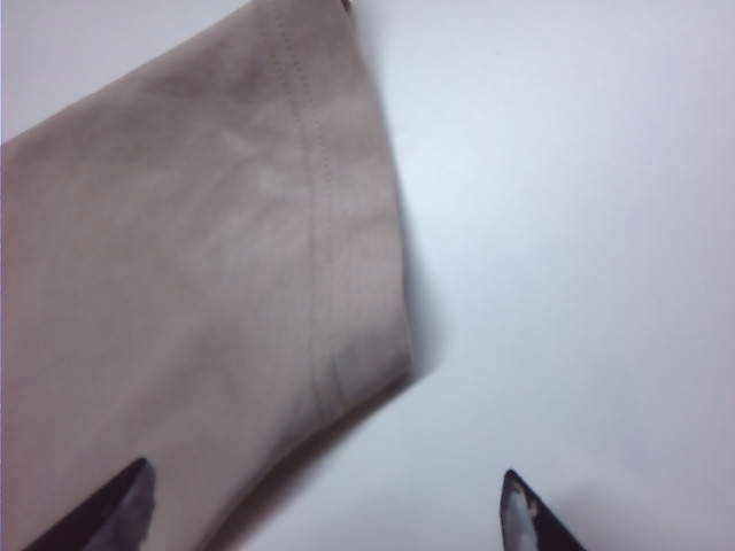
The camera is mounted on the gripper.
What is the lateral distance, with direction, from the gripper tips to the T-shirt at <172, 253>? Round it. left by 6 cm
Along the gripper's forward direction, how far do the fingertips have left to the T-shirt at <172, 253>? Round it. 9 cm
